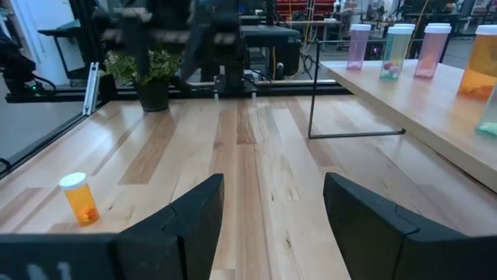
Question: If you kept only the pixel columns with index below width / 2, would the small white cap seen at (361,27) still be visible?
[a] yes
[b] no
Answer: [b] no

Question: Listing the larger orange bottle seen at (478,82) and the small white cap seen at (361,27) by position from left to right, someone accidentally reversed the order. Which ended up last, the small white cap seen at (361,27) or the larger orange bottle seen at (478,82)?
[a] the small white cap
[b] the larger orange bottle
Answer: [a] the small white cap

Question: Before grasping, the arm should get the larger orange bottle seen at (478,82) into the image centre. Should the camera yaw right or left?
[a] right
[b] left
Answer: [a] right

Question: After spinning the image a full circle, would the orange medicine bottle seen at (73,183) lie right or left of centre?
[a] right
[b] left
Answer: [b] left

